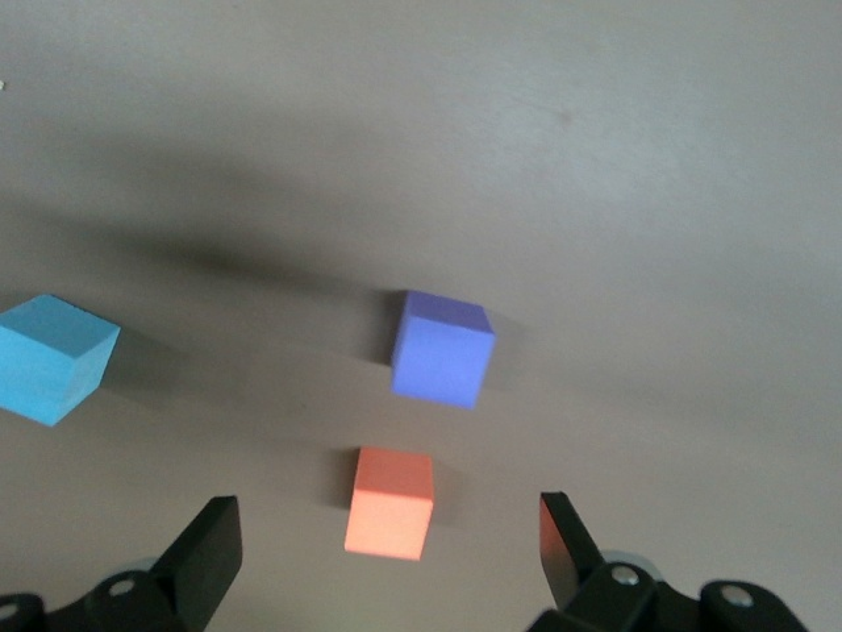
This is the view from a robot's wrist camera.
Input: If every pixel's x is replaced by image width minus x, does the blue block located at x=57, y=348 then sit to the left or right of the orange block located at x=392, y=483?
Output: right
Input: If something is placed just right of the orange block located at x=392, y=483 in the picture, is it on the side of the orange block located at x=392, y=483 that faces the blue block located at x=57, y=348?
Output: no
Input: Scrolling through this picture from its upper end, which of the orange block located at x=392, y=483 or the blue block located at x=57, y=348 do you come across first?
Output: the blue block
